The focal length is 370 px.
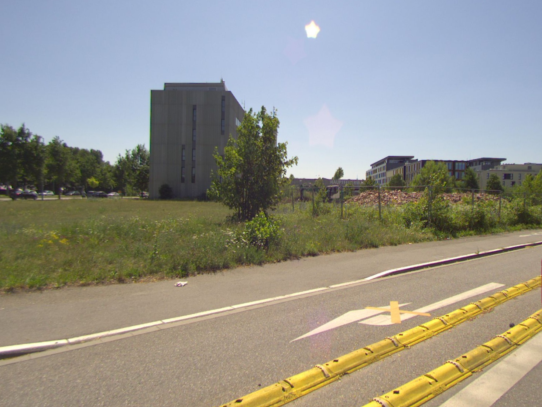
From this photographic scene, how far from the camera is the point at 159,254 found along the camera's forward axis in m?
8.05

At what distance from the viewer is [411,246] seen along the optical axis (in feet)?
36.4

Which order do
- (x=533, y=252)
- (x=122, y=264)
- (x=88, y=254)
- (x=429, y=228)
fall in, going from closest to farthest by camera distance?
(x=122, y=264) < (x=88, y=254) < (x=533, y=252) < (x=429, y=228)

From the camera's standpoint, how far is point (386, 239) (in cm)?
1133

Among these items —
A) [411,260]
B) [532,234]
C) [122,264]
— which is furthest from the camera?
[532,234]

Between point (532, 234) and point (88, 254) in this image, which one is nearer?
point (88, 254)

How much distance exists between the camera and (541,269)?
25.9 ft

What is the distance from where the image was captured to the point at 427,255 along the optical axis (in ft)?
30.8

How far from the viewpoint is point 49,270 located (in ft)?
21.6

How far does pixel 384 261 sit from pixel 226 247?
367 cm

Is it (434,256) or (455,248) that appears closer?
(434,256)

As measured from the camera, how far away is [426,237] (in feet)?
41.3

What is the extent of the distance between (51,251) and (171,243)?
2.89 metres

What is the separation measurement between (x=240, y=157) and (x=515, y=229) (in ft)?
46.2

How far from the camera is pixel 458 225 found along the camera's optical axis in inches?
599

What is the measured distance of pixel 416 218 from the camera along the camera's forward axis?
47.8ft

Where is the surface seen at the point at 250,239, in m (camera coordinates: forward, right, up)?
(9.20, -0.50, -0.86)

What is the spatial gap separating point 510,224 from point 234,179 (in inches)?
544

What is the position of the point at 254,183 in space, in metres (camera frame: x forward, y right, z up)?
(16.38, -0.72, 0.88)

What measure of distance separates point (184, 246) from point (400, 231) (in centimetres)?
756

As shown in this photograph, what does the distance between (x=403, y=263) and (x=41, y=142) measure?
5994 cm

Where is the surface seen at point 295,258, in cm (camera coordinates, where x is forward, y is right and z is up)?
(873, 60, -126)

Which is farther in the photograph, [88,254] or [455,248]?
[455,248]
